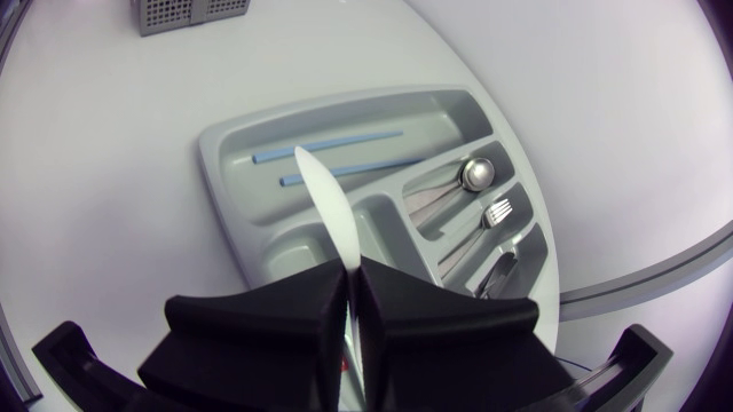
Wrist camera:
[request] From where the camera stands, is the spot at pixel (558, 56) or the spot at pixel (578, 155) closer? Format: JSON
[reply] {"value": "spot at pixel (558, 56)"}
[request] Of the two, the spot at pixel (266, 182) and the spot at pixel (558, 244), which is closest to the camera? Format: JSON
[reply] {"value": "spot at pixel (266, 182)"}
[request] How far is the spot at pixel (502, 175) from where the picture was taken? Use cm. Format: JSON
[reply] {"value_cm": 32.7}
[request] Does the gap between the lens and the spot at pixel (172, 215) exceed 30 cm? Format: JSON
[reply] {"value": false}
[request] Work out how far the spot at pixel (351, 403) is from the camera's viewpoint. Use cm. Format: JSON
[reply] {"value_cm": 15.6}
